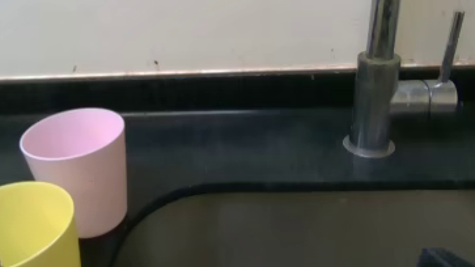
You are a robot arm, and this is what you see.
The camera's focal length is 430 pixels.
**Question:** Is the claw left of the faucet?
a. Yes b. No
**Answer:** a

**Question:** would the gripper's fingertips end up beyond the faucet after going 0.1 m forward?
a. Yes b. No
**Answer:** b

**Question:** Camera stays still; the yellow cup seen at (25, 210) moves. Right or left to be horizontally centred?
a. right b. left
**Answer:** a

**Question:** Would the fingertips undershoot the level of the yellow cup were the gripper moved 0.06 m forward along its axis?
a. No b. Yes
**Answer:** b

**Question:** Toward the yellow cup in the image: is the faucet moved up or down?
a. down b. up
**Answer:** a

